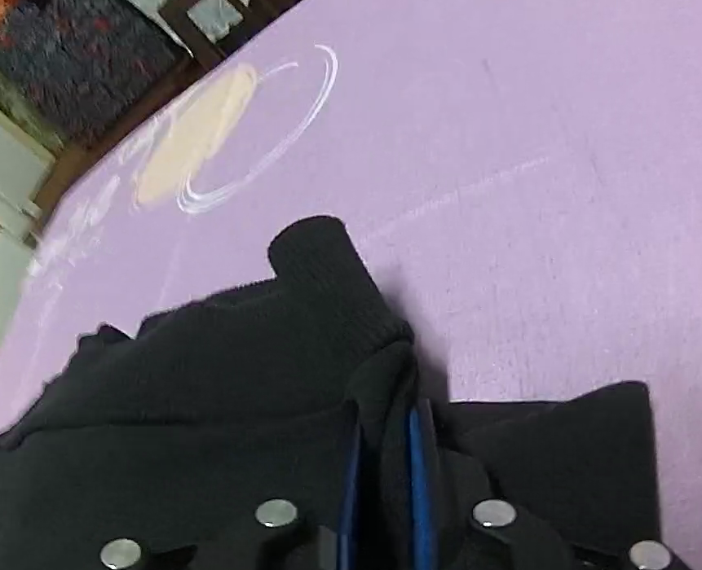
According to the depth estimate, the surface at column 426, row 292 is 16.6 cm from the camera.
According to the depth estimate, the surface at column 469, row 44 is 23.7 cm from the camera.
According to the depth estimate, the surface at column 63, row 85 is 122.2 cm from the camera.
